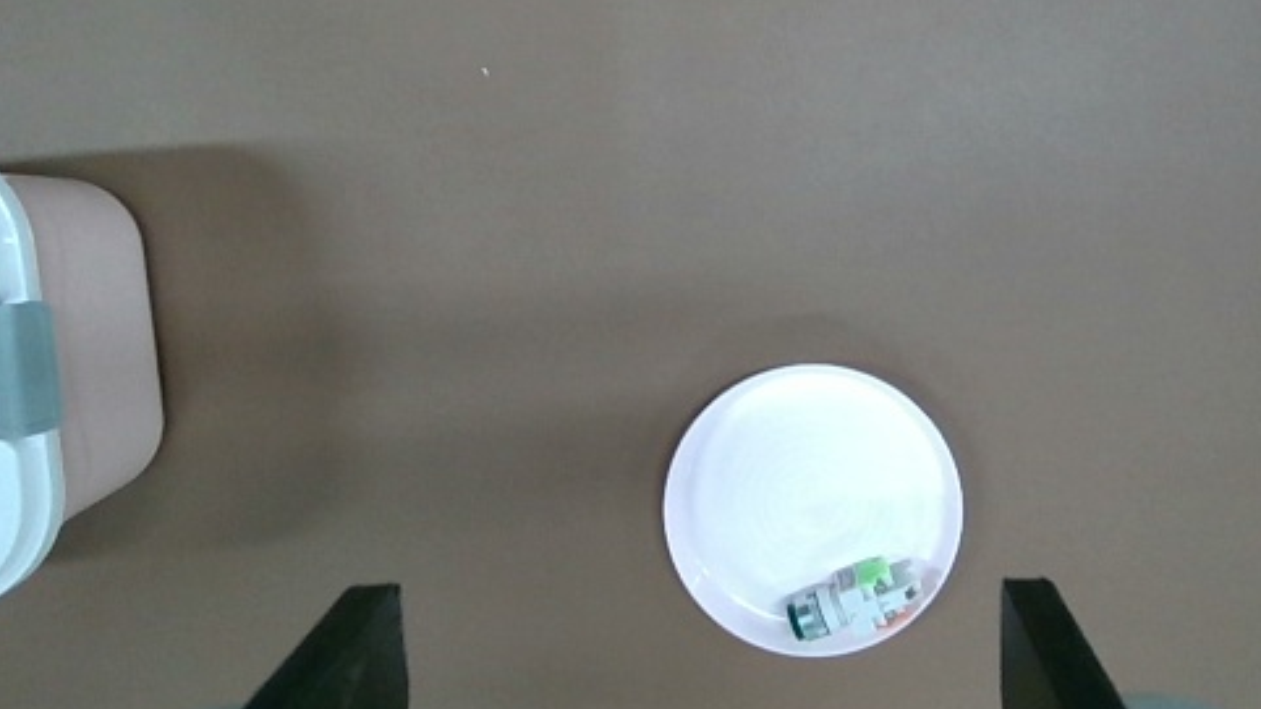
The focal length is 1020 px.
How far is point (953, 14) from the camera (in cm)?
62.0
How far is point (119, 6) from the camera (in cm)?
63.0
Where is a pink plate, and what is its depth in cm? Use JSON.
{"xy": [778, 477], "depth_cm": 63.1}
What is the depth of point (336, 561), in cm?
64.9
